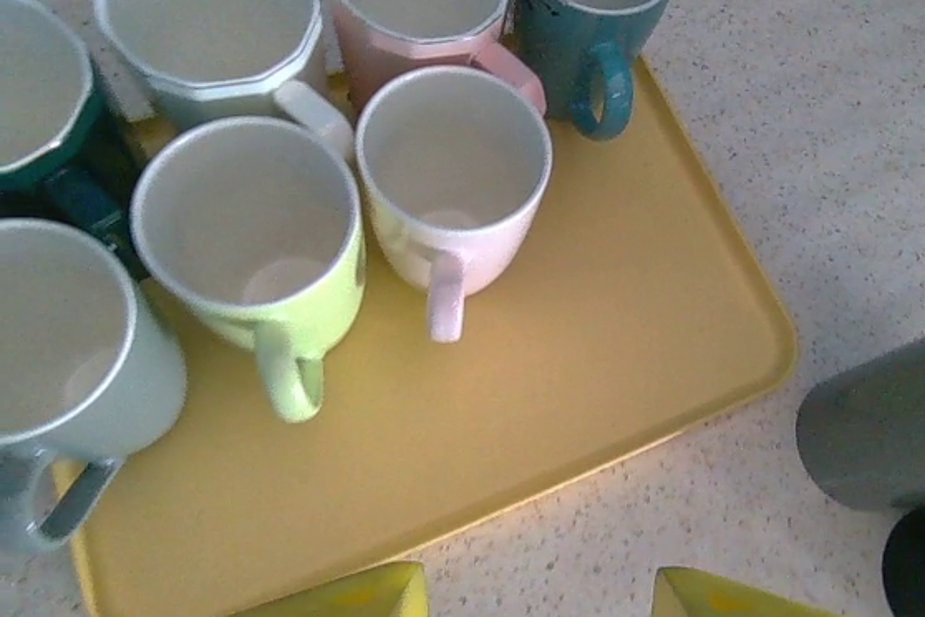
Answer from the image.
(1) Should the blue mug at (587,19) go left or right, in this view, to end up in line with the gripper?
Solution: Left.
(2) When the blue mug at (587,19) is moved to the yellow tray at (635,320), is the motion up or down in the image?
Solution: Down.
(3) is the yellow tray at (635,320) left of the gripper? Write 1 for yes and 0 for no.
Solution: 0
(4) To end up at the yellow tray at (635,320), should the white mug at (455,148) be nudged left or right?
Solution: Right.
